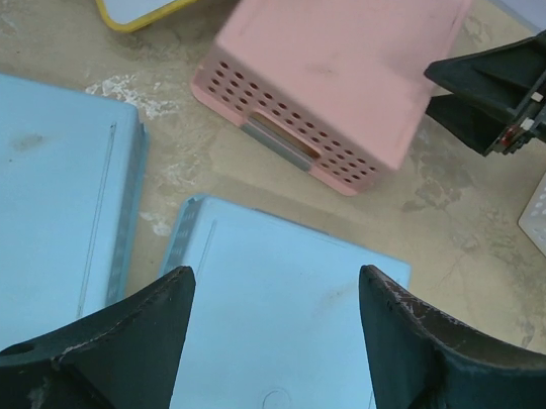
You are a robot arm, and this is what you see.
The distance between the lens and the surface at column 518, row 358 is 6.3 cm.
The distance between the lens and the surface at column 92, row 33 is 35.8 cm.
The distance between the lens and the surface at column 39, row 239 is 25.2 cm.
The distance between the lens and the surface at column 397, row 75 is 36.0 cm.
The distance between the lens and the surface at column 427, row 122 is 47.0 cm.
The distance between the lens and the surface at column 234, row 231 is 29.3 cm.
